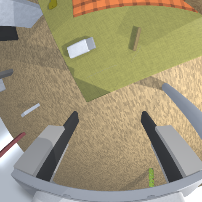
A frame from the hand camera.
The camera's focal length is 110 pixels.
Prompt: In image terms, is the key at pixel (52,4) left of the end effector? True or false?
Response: True.

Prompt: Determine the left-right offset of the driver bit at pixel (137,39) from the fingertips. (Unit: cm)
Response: Right: 4.2 cm.

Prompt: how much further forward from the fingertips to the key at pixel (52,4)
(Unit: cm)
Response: 7.8 cm.

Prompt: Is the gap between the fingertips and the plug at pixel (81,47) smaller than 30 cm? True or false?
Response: True.

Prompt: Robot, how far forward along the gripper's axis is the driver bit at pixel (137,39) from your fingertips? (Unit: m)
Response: 0.053 m.

